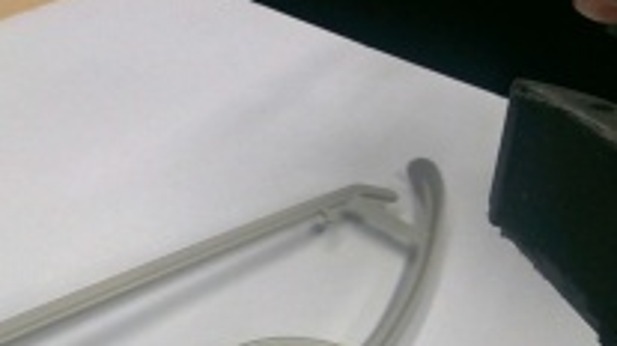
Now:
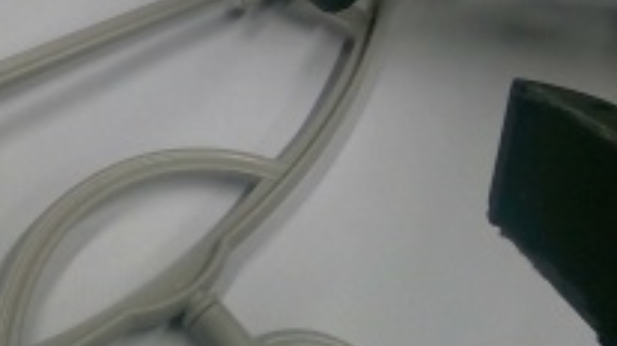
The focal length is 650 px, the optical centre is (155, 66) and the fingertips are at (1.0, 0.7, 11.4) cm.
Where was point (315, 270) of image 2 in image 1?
out of view
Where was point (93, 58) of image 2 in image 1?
[206, 264]
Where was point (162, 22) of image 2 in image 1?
[260, 237]
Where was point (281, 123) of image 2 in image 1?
[361, 321]
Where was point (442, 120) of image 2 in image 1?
[499, 320]
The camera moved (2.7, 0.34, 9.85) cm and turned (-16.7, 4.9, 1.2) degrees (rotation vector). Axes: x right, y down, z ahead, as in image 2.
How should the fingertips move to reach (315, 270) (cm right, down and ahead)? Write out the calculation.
Same point in image 1: out of view, so can't triangulate
Estimated depth ~ 22.3 cm
Right of the camera = (x - centre x) * depth / focal length = (315 - 155) * 22.3 / 650 = 5.5 cm
Down from the camera = (y - centre y) * depth / focal length = (270 - 66) * 22.3 / 650 = 7.0 cm
Offset = (right, down, depth) - fingertips = (5.5, 7.0, 22.3) - (1.0, 0.7, 11.4) = (4.5, 6.3, 10.9) cm
If I closed now, would that point be between the fingertips? no
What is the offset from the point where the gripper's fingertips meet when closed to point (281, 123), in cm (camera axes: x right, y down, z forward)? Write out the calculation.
Same point in image 1: (361, 321)
Lens distortion: small, but the point shifts too little to triangulate reliably
Estimated depth ~ 27.0 cm
Right of the camera = (x - centre x) * depth / focal length = (281 - 155) * 27.0 / 650 = 5.2 cm
Down from the camera = (y - centre y) * depth / focal length = (123 - 66) * 27.0 / 650 = 2.4 cm
Offset = (right, down, depth) - fingertips = (5.2, 2.4, 27.0) - (1.0, 0.7, 11.4) = (4.2, 1.7, 15.6) cm
If I closed now, would that point be between the fingertips? no
